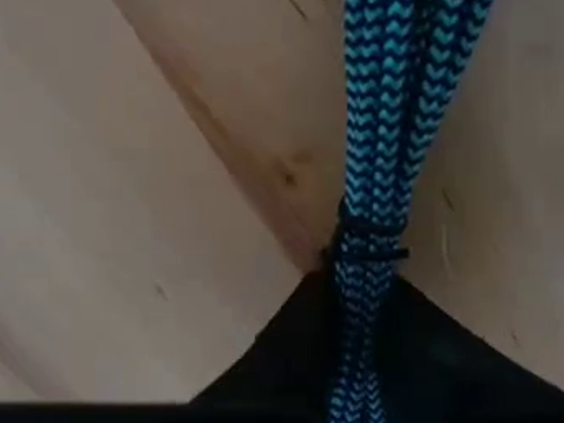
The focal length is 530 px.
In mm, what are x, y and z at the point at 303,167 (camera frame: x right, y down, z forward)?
(4, -9, 105)

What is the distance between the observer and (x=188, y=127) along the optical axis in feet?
0.344

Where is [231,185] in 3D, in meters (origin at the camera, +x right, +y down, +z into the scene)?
(-0.010, -0.005, 0.108)

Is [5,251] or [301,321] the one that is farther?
[5,251]

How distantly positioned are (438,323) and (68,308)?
87 millimetres

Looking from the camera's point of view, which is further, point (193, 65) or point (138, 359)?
point (138, 359)

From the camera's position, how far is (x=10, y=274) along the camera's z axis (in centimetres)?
12.5

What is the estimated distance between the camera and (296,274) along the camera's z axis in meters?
0.114

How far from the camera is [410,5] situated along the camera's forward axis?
76mm

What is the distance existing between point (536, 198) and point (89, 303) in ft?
0.328

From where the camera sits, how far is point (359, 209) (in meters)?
0.090

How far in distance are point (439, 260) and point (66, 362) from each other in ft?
0.306

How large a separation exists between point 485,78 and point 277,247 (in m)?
0.052

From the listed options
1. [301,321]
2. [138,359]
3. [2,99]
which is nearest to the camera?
[301,321]

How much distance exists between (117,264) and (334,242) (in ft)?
0.168

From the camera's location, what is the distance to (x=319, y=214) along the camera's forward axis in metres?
0.108

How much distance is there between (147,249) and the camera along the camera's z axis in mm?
117

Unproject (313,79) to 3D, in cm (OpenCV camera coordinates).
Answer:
(0.6, -2.4, 9.8)

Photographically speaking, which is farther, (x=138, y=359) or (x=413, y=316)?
(x=138, y=359)

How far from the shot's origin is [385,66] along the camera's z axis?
0.261 feet

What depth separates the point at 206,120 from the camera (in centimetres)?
10.4

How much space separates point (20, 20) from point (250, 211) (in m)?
0.056

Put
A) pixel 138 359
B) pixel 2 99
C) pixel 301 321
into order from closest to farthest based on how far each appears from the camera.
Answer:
1. pixel 301 321
2. pixel 2 99
3. pixel 138 359
